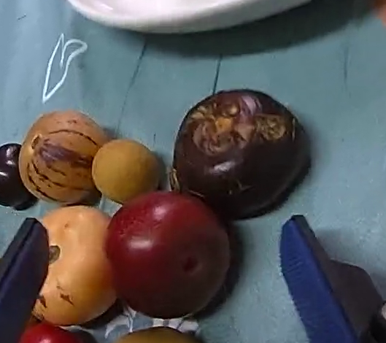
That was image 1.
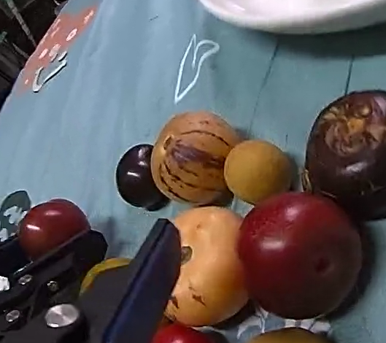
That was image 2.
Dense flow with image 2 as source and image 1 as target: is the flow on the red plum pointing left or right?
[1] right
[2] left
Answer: [2] left
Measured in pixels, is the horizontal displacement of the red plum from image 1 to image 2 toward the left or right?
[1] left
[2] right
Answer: [2] right
